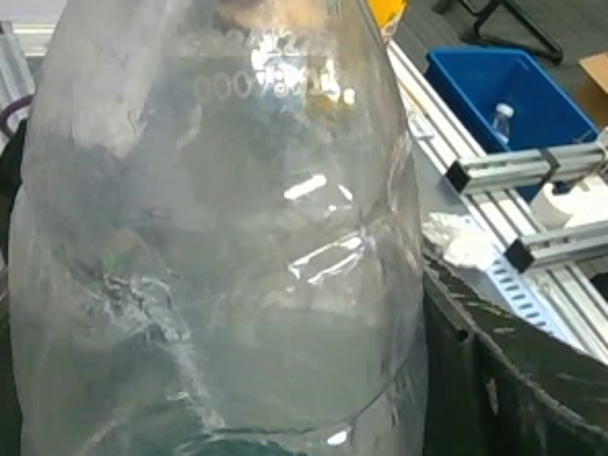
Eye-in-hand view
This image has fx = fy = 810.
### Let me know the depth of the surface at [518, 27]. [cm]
Depth: 309.2 centimetres.

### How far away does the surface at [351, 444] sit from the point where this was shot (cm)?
Roughly 9.5 centimetres.

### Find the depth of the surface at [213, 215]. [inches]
Roughly 3.4 inches.

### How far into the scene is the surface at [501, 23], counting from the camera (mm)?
3062 millimetres or so.

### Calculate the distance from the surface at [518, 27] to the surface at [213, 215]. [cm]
The distance is about 320.9 centimetres.

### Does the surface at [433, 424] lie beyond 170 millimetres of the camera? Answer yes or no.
no

